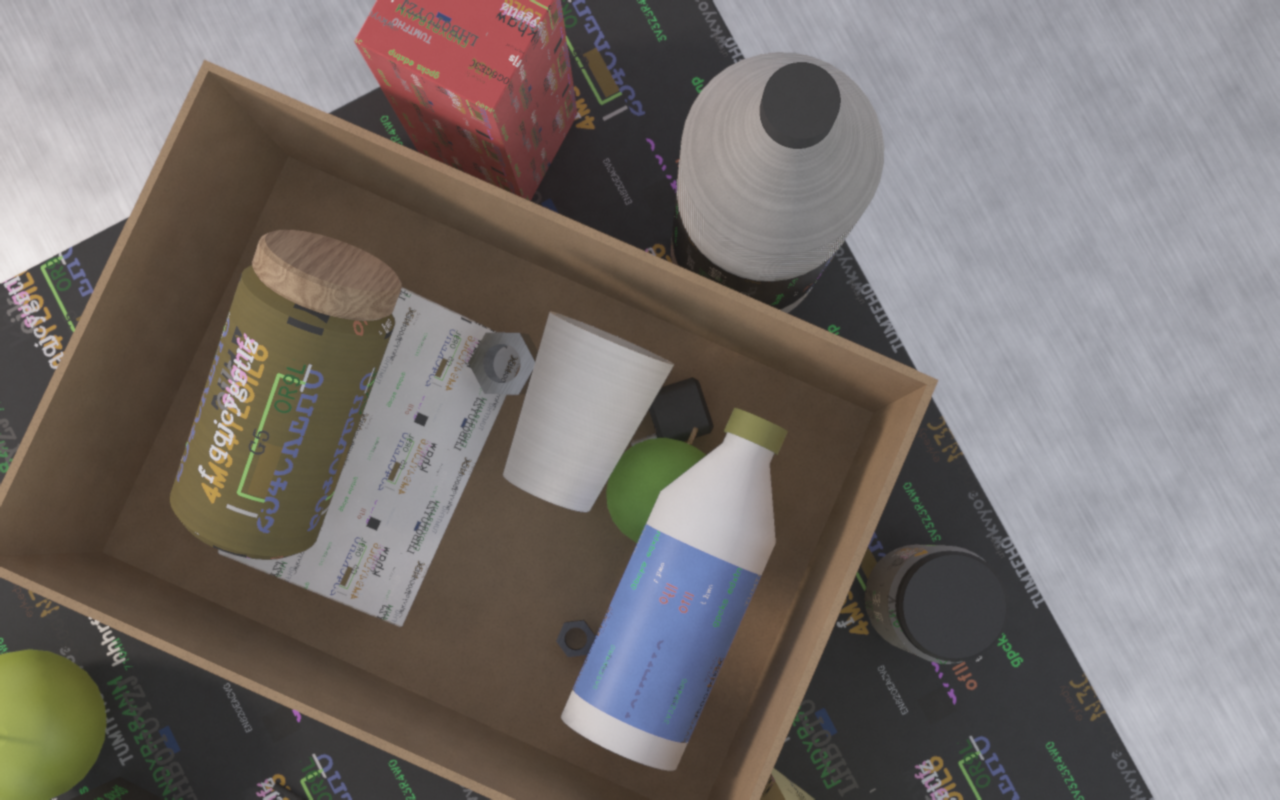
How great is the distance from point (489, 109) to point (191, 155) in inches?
6.51

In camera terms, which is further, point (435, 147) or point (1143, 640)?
point (1143, 640)

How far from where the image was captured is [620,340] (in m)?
0.822

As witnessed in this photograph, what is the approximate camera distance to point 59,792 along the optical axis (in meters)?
0.825

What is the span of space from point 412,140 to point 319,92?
0.928 meters

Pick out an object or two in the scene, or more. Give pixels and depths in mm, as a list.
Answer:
- plug (679, 412): 871 mm
- nut (486, 362): 808 mm

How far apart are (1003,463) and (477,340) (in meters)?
1.022

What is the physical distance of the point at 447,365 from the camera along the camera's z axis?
32.15 inches

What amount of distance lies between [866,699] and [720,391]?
19.4 cm

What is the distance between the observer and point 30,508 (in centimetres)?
75.1

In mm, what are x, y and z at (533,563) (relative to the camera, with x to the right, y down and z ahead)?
(-61, 93, 879)

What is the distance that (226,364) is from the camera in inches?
27.74

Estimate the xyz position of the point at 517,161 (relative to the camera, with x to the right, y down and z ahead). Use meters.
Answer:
(-0.064, -0.125, 0.805)

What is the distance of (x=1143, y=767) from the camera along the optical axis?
1.682 metres

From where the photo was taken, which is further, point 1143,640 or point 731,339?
point 1143,640

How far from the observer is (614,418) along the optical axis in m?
0.770

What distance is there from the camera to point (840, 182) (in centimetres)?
63.7

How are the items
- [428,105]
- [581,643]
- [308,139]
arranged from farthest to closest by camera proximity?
[581,643]
[308,139]
[428,105]
